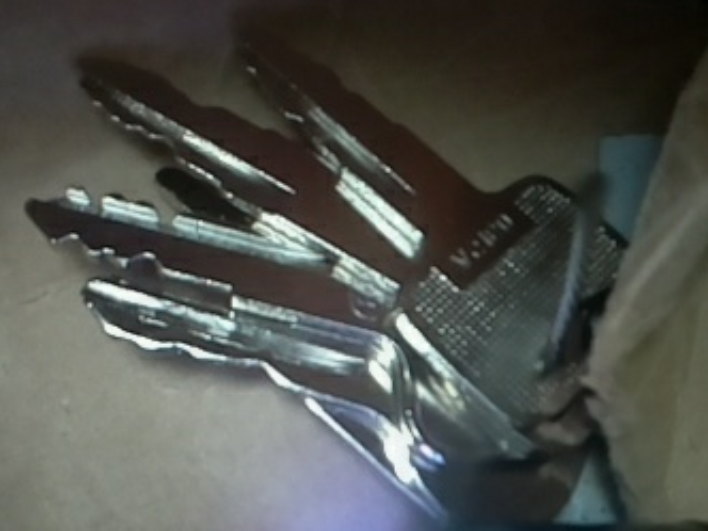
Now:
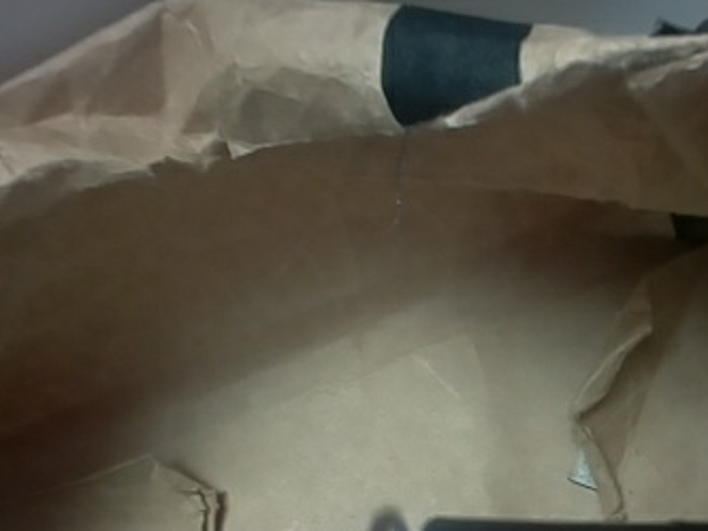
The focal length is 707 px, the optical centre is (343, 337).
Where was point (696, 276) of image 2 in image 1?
out of view
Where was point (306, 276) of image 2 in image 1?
out of view
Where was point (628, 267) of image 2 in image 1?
[615, 51]
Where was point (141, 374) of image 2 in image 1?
out of view
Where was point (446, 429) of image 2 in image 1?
[246, 433]
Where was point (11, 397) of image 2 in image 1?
out of view
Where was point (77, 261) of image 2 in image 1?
out of view
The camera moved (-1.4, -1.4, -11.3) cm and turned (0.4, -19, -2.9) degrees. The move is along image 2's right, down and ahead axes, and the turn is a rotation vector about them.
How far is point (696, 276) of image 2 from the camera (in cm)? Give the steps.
In image 1: out of view, so can't triangulate
Depth by eye ≈ 17.2 cm
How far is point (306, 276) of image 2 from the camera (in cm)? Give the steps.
In image 1: out of view, so can't triangulate
Depth by eye ≈ 18.6 cm
